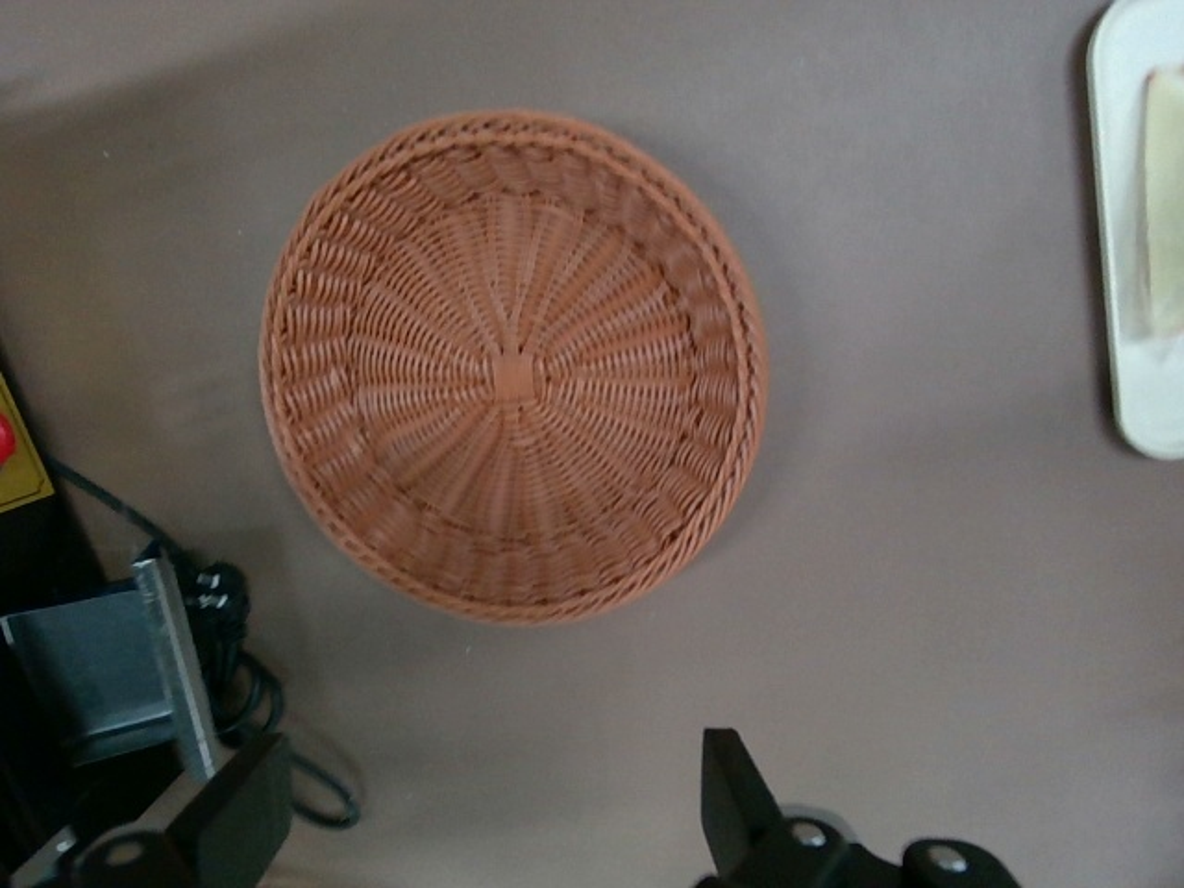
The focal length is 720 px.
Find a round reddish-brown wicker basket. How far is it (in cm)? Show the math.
Pixel: (515, 378)
Endpoints: (283, 250), (743, 480)
Size in the image = sqrt((743 - 283)**2 + (480 - 250)**2) = 514 px
Actual size ~ 29.3 cm
Distance from the camera = focal length * actual size / size in the image = 720 * 29.3 / 514 = 41.0 cm
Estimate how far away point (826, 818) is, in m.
0.518
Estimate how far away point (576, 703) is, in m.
0.514
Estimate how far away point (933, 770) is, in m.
0.505
